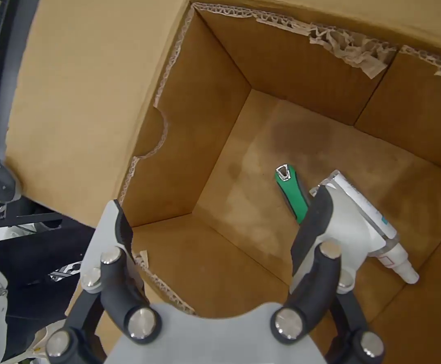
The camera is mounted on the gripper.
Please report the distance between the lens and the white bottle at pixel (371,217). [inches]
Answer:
Approximately 7.6 in
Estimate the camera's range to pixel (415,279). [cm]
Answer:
Approximately 18.0 cm
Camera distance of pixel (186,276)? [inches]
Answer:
Approximately 7.9 in
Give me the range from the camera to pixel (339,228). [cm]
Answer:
Approximately 7.6 cm
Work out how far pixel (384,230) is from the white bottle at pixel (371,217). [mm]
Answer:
Approximately 17 mm
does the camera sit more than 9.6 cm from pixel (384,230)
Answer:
Yes
